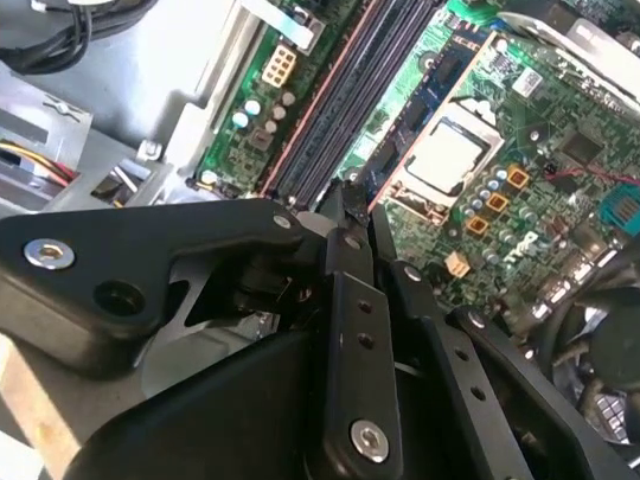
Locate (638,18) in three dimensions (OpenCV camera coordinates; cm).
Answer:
(16.1, -11.2, 22.8)

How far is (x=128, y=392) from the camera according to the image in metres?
0.07

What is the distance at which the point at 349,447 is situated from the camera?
0.198ft

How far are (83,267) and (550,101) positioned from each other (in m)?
0.26

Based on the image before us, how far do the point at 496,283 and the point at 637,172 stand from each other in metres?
0.11

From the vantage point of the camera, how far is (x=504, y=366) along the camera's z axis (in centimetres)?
10.2

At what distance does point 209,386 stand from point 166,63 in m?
0.24

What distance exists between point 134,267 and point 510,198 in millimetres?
255

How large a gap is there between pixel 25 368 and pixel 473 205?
25.4 centimetres

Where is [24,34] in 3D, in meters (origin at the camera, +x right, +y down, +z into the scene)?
(-0.158, -0.110, 0.253)

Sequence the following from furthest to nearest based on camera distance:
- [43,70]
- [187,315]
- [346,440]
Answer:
[43,70] → [187,315] → [346,440]

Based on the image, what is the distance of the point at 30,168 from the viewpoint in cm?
28.5

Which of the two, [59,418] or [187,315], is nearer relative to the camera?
[59,418]

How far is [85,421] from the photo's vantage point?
0.06 metres

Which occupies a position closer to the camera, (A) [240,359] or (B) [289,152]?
(A) [240,359]

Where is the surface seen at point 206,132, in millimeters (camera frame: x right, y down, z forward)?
(-66, -63, 274)

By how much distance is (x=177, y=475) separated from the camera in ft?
0.18

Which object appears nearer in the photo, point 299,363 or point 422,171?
point 299,363

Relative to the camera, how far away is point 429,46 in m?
0.24

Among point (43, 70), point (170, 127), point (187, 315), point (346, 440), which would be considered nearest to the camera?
point (346, 440)

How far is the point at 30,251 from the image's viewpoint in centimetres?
6.9

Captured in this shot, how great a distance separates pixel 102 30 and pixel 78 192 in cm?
8.9

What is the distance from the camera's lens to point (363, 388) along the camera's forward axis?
0.234ft
